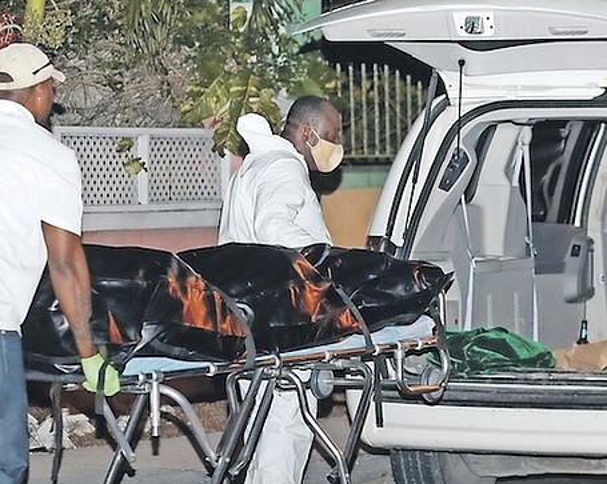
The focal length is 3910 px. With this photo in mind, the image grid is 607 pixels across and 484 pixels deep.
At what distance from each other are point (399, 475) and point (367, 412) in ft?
6.18

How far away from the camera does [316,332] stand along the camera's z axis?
13.9 metres

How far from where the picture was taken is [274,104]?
24.3 metres

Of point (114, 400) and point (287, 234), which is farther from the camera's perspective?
point (114, 400)

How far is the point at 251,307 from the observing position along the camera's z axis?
1346 centimetres

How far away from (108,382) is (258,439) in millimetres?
2035

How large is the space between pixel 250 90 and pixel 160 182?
0.80 meters

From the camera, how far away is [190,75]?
2515 cm

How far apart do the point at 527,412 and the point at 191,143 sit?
30.9ft

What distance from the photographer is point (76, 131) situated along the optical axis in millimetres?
23440

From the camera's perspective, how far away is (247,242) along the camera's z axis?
51.7 ft

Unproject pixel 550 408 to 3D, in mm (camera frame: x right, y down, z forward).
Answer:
(987, 667, 15630)

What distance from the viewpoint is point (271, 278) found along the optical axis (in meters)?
13.7

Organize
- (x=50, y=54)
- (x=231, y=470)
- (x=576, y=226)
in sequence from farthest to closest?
(x=50, y=54) > (x=576, y=226) > (x=231, y=470)

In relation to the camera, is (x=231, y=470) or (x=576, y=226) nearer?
(x=231, y=470)

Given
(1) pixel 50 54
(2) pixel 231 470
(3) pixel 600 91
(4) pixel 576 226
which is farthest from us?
(1) pixel 50 54

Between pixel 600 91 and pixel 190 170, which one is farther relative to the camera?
pixel 190 170

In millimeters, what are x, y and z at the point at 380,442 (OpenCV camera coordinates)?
(324, 838, 16388)

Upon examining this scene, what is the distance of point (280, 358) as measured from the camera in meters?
13.7

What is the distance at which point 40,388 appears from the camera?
20.9 meters

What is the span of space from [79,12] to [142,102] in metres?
1.34

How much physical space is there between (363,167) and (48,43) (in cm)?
357

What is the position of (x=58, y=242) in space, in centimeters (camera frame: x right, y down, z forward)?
(-78, 0, 1241)
